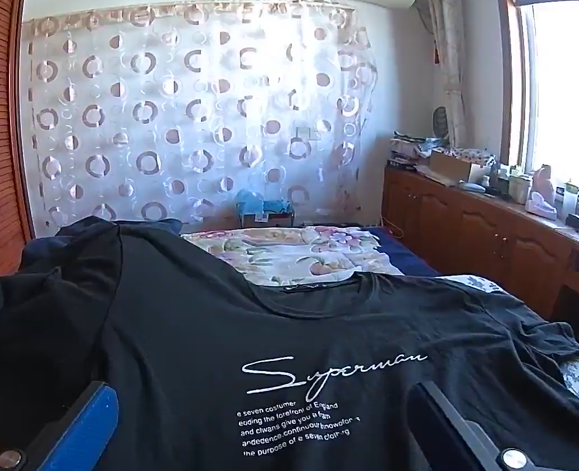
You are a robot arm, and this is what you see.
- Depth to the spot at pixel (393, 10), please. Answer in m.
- 1.92 meters
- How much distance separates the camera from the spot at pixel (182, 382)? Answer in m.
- 0.24 meters
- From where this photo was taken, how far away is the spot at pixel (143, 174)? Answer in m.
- 1.85 meters
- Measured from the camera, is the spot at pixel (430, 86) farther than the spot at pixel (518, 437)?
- yes
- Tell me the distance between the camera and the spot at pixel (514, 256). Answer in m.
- 1.28 meters
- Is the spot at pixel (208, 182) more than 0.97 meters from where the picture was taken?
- yes
